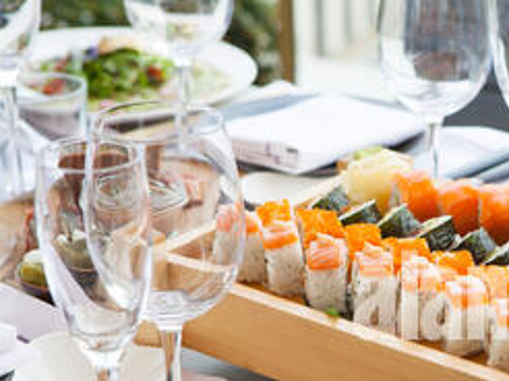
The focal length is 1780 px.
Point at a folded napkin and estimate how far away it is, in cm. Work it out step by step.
Location: (317, 131)
Edge pixels: (232, 141), (418, 121)
Apparent span = sqrt((418 - 232)^2 + (141 - 121)^2) = 187 px
True span ≈ 15.9 cm
Distance from the camera = focal length * true span / apparent span = 1780 * 15.9 / 187 = 151.3 cm
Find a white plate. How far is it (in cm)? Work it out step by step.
Location: (210, 56)
Edge pixels: (36, 36), (257, 73)
Apparent span = sqrt((257 - 36)^2 + (73 - 36)^2) = 224 px
True span ≈ 22.0 cm
Distance from the camera = focal length * true span / apparent span = 1780 * 22.0 / 224 = 174.8 cm
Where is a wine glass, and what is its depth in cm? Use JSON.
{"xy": [102, 313], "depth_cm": 91.5}
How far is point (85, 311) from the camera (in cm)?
91.5
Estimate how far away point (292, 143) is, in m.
1.46
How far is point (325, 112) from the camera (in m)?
1.57
